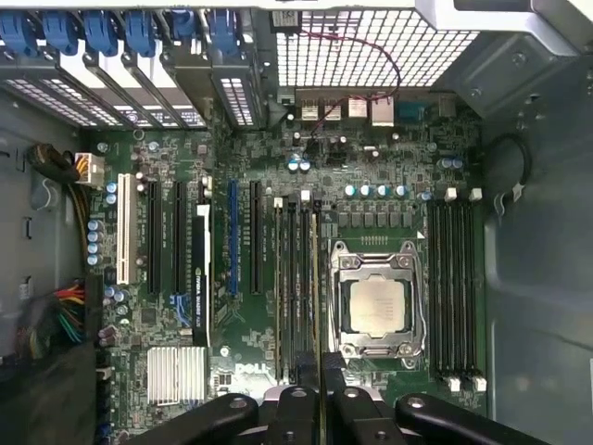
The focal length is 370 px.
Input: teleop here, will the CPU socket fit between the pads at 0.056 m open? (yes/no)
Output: No.
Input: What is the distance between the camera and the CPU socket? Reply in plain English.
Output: Roughly 0.290 m.
